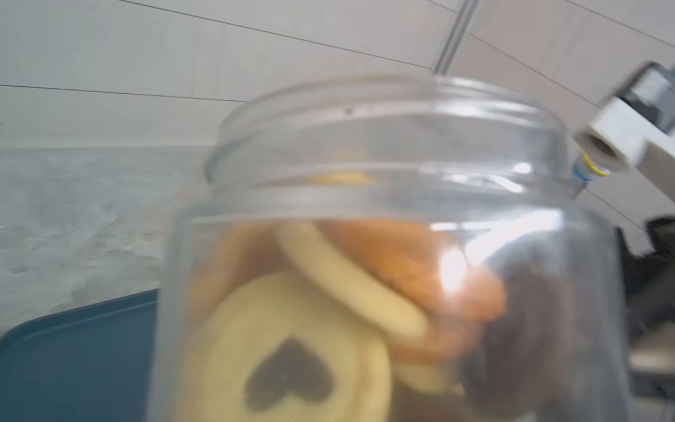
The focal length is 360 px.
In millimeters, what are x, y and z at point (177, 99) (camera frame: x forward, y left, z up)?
(603, 247, 167)

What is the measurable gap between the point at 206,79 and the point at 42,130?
8.56 inches

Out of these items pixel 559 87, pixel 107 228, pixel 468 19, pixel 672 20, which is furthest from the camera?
pixel 468 19

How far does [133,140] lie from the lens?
59.1 cm

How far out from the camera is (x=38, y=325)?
14.05 inches

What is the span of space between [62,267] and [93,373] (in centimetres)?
12.2

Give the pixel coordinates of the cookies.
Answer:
(289, 371)

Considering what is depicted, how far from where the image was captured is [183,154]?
1.984 feet

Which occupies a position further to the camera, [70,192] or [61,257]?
[70,192]

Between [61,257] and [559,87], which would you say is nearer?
[61,257]

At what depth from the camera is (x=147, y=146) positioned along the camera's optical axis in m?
0.590

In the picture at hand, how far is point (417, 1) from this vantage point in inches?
28.07

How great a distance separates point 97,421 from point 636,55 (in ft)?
2.809

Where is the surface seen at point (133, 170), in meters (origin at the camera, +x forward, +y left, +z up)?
(0.543, 0.275, 0.056)

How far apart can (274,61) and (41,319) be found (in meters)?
0.463

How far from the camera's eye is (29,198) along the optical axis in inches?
18.07

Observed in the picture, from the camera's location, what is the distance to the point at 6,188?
45.9 centimetres

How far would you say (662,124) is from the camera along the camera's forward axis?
16.8 cm
